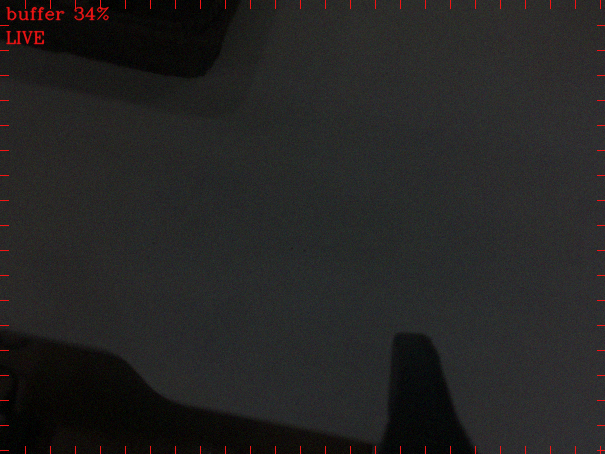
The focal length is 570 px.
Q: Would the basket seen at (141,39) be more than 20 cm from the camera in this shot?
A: Yes
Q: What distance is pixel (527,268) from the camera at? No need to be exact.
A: 46 cm
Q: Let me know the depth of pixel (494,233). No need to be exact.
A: 47 cm
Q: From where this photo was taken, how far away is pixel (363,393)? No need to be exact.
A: 42 cm
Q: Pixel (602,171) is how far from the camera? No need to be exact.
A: 49 cm
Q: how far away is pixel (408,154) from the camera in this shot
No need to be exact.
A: 50 cm
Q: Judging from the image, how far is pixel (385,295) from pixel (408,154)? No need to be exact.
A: 13 cm
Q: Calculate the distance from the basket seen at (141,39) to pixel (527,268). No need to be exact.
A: 35 cm
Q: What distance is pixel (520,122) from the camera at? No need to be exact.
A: 51 cm
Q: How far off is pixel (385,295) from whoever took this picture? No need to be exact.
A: 45 cm
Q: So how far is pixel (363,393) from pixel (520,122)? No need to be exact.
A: 28 cm
